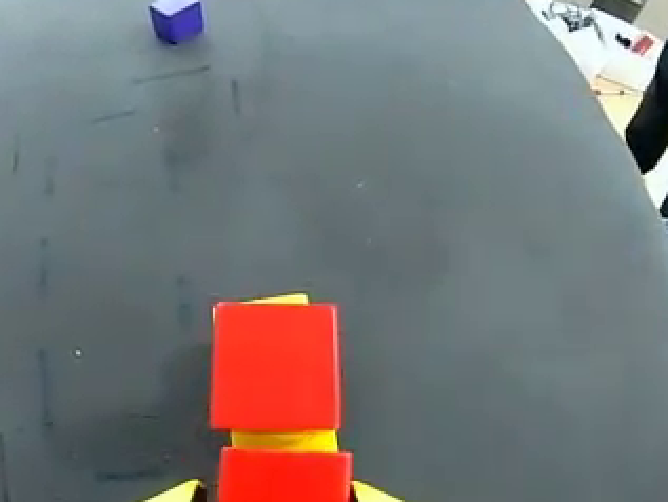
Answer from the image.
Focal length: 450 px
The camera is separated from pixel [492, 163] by 30.1 centimeters.
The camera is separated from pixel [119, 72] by 29.9 centimeters.
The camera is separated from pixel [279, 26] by 34.0 centimeters.
